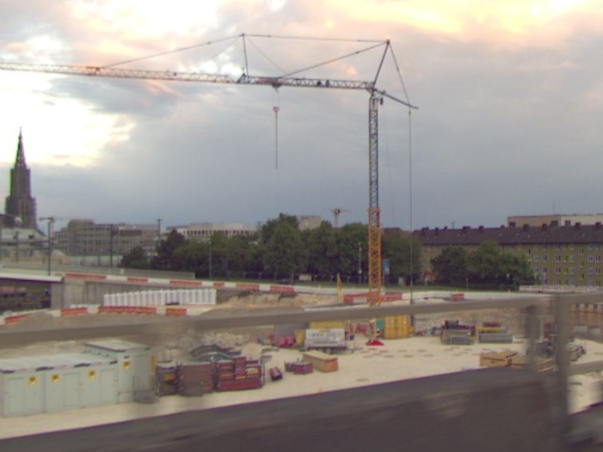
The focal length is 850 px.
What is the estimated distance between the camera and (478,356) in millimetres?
69509

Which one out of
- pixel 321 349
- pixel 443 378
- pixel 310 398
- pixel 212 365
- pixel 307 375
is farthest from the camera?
pixel 321 349

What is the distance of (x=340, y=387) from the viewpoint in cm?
5656

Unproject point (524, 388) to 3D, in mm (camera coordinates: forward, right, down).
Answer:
(53231, 14086, 9977)

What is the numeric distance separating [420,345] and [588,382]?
2053 centimetres

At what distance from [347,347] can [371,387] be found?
1718 cm

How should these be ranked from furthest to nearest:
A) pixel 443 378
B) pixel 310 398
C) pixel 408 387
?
pixel 443 378 > pixel 408 387 > pixel 310 398

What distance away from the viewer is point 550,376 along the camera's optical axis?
178ft

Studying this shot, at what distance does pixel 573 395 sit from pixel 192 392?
84.0 ft

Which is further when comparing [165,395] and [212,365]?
[212,365]

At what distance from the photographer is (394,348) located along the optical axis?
75.4 meters

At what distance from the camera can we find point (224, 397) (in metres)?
58.9

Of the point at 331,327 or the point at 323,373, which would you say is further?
the point at 331,327

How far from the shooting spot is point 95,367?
56.8 m

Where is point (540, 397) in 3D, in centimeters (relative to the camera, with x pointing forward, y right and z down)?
(5199, 1477, 1026)

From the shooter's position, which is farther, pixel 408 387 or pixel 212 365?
pixel 212 365

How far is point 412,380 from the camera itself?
5838 centimetres

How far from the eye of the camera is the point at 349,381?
58821 millimetres

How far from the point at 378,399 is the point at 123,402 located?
749 inches

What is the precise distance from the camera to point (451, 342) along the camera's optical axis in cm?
7891

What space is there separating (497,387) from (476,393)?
1820mm

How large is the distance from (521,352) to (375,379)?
59.5 feet

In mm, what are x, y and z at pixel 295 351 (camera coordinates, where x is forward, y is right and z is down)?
(73771, -421, 10591)
